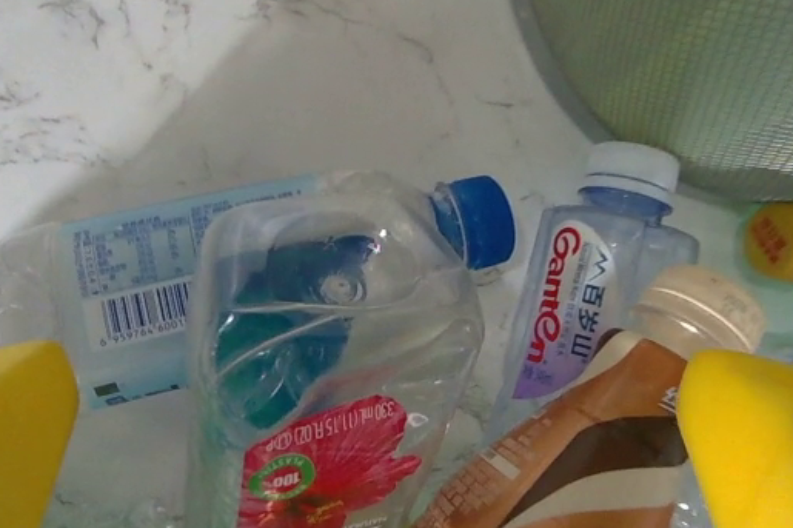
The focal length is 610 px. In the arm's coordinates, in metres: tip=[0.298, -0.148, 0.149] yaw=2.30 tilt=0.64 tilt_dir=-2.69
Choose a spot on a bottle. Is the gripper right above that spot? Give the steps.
Bottle: pixel (576, 485)
Spot straight below the gripper: (358, 357)
Gap right in the image ≈ 0.059 m
Gap up in the image ≈ -0.036 m
Image right, in the arm's axes = (cos(yaw), sin(yaw)) = (cos(2.30), sin(2.30)) = (-0.666, 0.746)
Image up, in the arm's axes = (-sin(yaw), cos(yaw)) = (-0.746, -0.666)
Move = gap right · image right + gap up · image up = 0.059 · (-0.666, 0.746) + (-0.036) · (-0.746, -0.666) = (-0.012, 0.068) m
Target = tip + move = (0.298, -0.148) + (-0.012, 0.068) = (0.286, -0.080) m
Length of the move = √((-0.012)² + 0.068²) = 0.069 m
Lined up (within 0.02 m)? 0.069 ≥ 0.02, so no
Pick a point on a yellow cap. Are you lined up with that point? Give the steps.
Yellow cap: pixel (792, 239)
Spot straight below the gripper: (358, 357)
Gap right in the image ≈ 0.176 m
Gap up in the image ≈ 0.025 m
Image right, in the arm's axes = (cos(yaw), sin(yaw)) = (cos(2.30), sin(2.30)) = (-0.666, 0.746)
Image up, in the arm's axes = (-sin(yaw), cos(yaw)) = (-0.746, -0.666)
Move = gap right · image right + gap up · image up = 0.176 · (-0.666, 0.746) + 0.025 · (-0.746, -0.666) = (-0.136, 0.115) m
Target = tip + move = (0.298, -0.148) + (-0.136, 0.115) = (0.162, -0.033) m
Length of the move = √((-0.136)² + 0.115²) = 0.178 m
Lined up (within 0.02 m)? 0.178 ≥ 0.02, so no
